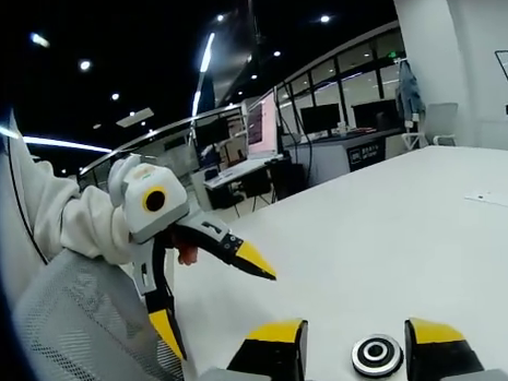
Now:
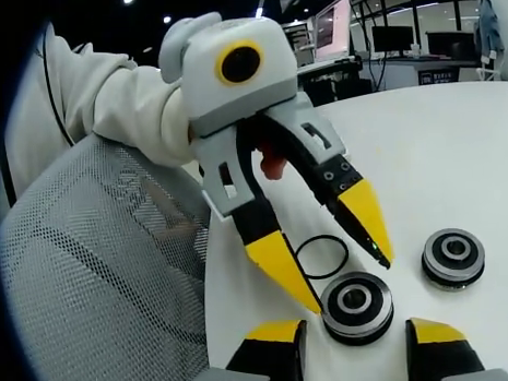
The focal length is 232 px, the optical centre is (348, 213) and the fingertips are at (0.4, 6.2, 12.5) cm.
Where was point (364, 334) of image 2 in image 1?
out of view
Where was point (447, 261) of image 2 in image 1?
[371, 361]
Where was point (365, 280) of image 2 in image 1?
out of view
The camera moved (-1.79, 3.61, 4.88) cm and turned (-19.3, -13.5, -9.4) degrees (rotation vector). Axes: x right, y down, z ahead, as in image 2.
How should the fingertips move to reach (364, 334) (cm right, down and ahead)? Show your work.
Match in image 1: out of view, so can't triangulate
Depth ≈ 10.9 cm
Right of the camera ≈ 0.8 cm
Down from the camera ≈ 6.3 cm
From the fingertips = (right, down, depth) - fingertips = (0.8, 6.3, 10.9) - (0.4, 6.2, 12.5) = (0.4, 0.1, -1.6) cm
Between the fingers? yes
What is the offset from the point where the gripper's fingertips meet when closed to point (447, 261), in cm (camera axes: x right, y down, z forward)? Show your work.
Match in image 1: (371, 361)
Lens distortion: too large to triangulate
Depth ≈ 13.2 cm
Right of the camera ≈ 6.1 cm
Down from the camera ≈ 3.0 cm
From the fingertips = (right, down, depth) - fingertips = (6.1, 3.0, 13.2) - (0.4, 6.2, 12.5) = (5.7, -3.2, 0.7) cm
Between the fingers? no
